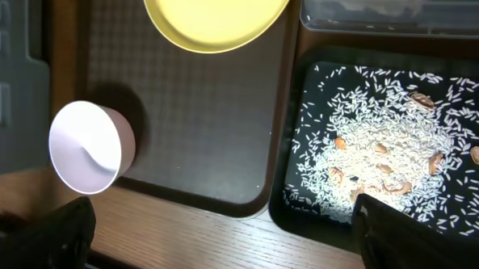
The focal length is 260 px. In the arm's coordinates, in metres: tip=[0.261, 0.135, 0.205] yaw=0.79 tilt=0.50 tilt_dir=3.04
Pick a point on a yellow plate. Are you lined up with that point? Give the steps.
Yellow plate: pixel (210, 13)
Going straight down, the gripper lands at: (279, 146)
Gap right in the image ≈ -0.082 m
Gap up in the image ≈ 0.152 m
Image right, in the arm's axes = (cos(yaw), sin(yaw)) = (cos(0.79), sin(0.79)) = (0.704, 0.710)
Image up, in the arm's axes = (-sin(yaw), cos(yaw)) = (-0.710, 0.704)
Move = gap right × image right + gap up × image up = -0.082 × (0.704, 0.710) + 0.152 × (-0.710, 0.704) = (-0.166, 0.049) m
Target = tip + move = (0.261, 0.135) + (-0.166, 0.049) = (0.095, 0.184) m
Length of the move = √((-0.166)² + 0.049²) = 0.173 m
Lined up (within 0.02 m)? 0.173 ≥ 0.02, so no
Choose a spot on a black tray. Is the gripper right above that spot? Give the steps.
Black tray: pixel (198, 100)
Going straight down, the gripper lands at: (279, 146)
Gap right in the image ≈ -0.099 m
Gap up in the image ≈ 0.050 m
Image right, in the arm's axes = (cos(yaw), sin(yaw)) = (cos(0.79), sin(0.79)) = (0.704, 0.710)
Image up, in the arm's axes = (-sin(yaw), cos(yaw)) = (-0.710, 0.704)
Move = gap right × image right + gap up × image up = -0.099 × (0.704, 0.710) + 0.050 × (-0.710, 0.704) = (-0.105, -0.035) m
Target = tip + move = (0.261, 0.135) + (-0.105, -0.035) = (0.156, 0.100) m
Length of the move = √((-0.105)² + (-0.035)²) = 0.111 m
Lined up (within 0.02 m)? 0.111 ≥ 0.02, so no
